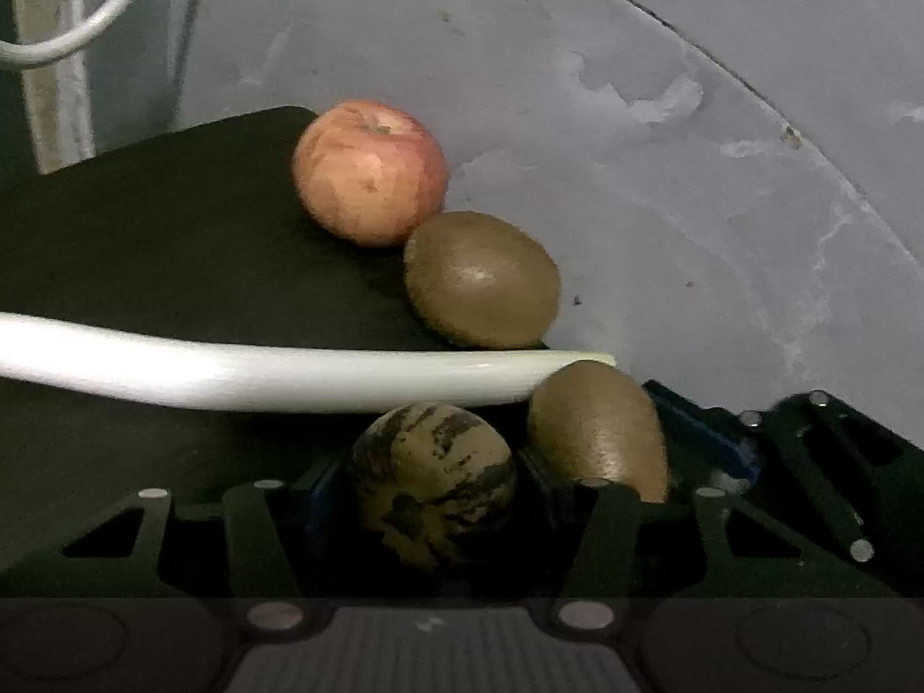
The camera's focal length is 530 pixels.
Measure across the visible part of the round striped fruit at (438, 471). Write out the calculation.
Physical size ≈ 3.8 cm
Edge pixels: (384, 549), (478, 416)
Apparent size = sqrt((478 - 384)^2 + (549 - 416)^2) = 163 px
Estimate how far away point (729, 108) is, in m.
0.16
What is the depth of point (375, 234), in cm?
20.5
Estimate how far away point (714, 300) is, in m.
0.19
